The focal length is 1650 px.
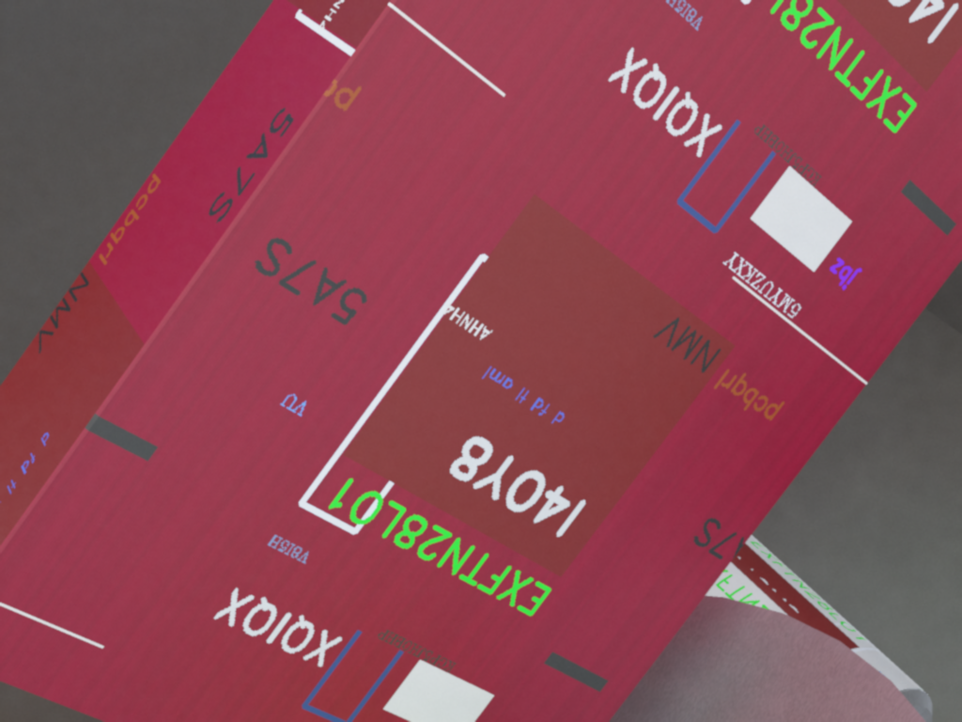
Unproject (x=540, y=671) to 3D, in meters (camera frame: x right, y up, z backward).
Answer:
(0.017, -0.089, -0.474)

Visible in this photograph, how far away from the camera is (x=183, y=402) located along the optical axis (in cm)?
38.9

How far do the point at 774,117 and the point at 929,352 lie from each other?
38.4 centimetres

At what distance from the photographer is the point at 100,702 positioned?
41.3 cm

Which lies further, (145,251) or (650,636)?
(650,636)

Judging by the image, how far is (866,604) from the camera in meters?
0.700

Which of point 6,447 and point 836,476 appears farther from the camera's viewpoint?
point 836,476

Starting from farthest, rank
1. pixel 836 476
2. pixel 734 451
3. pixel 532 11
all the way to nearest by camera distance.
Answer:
pixel 836 476, pixel 734 451, pixel 532 11

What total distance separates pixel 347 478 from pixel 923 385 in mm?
428

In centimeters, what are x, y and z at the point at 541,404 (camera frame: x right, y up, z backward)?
(1.6, -1.2, -43.5)

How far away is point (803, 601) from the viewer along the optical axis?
0.629 meters

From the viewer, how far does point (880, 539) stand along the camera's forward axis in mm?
720

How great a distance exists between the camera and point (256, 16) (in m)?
1.029

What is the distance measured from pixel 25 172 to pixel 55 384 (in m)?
0.609

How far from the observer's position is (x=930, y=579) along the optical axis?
70.2 centimetres

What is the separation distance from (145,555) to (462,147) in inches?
4.94

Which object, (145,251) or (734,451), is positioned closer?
(145,251)

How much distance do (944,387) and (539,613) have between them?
36.8cm

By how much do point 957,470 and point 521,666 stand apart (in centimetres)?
33.6

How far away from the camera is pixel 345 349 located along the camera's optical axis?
1.319ft

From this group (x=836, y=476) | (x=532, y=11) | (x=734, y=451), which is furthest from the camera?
(x=836, y=476)

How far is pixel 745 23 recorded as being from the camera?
16.29 inches

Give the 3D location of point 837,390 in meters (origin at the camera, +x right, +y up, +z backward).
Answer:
(0.104, -0.009, -0.480)
